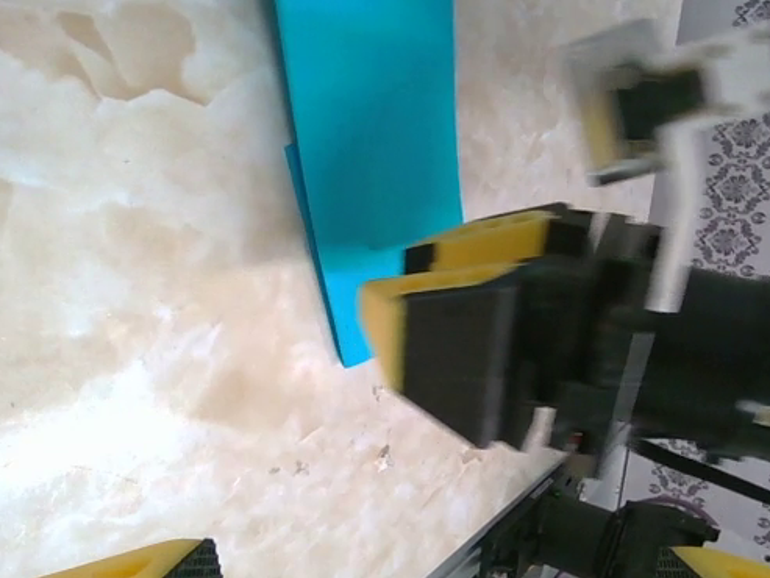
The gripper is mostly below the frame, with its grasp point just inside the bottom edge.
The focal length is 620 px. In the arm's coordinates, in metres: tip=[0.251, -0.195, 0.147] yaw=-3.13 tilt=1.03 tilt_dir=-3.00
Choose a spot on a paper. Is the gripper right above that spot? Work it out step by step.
Paper: pixel (366, 32)
Where the gripper would land: (2, 387)
Error right in the picture: about 0.151 m
Error up in the picture: about 0.101 m
Picture right, in the arm's axes = (cos(yaw), sin(yaw)) = (cos(-3.13), sin(-3.13)) = (-1.000, -0.012)
Picture up, in the arm's axes = (-sin(yaw), cos(yaw)) = (0.012, -1.000)
Move = error right * picture right + error up * picture up = 0.151 * (-1.000, -0.012) + 0.101 * (0.012, -1.000) = (-0.150, -0.103) m
Target = tip + move = (0.251, -0.195) + (-0.150, -0.103) = (0.101, -0.298) m
Length of the move = sqrt((-0.150)^2 + (-0.103)^2) = 0.182 m
Lined up (within 0.02 m)? 0.182 >= 0.02, so no
